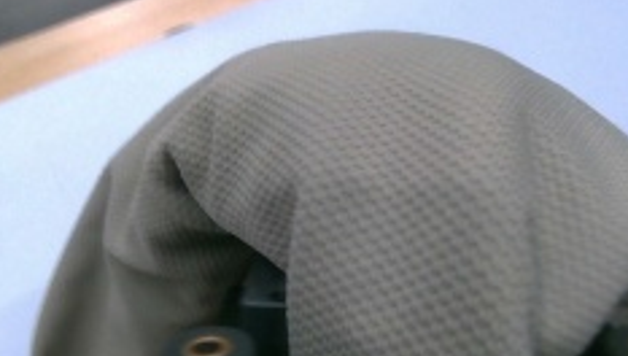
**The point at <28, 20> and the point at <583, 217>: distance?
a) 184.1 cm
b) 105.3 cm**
a)

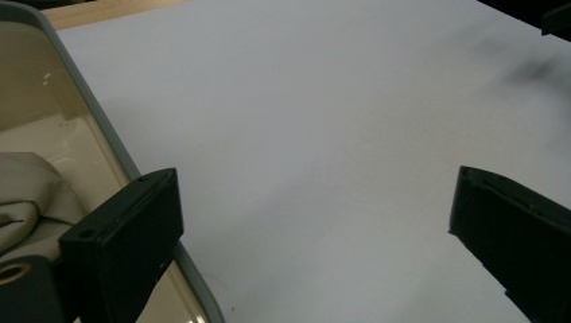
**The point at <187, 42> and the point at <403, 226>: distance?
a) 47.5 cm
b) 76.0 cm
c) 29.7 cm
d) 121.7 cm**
c)

